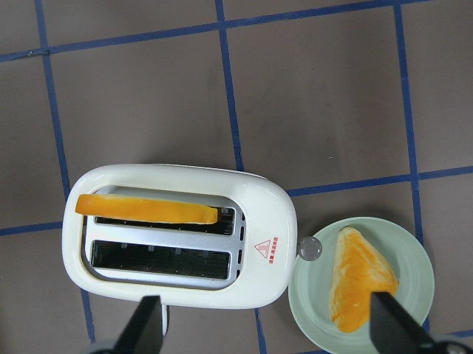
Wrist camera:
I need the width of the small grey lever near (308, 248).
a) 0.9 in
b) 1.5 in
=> a) 0.9 in
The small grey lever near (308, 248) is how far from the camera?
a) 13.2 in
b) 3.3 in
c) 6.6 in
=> a) 13.2 in
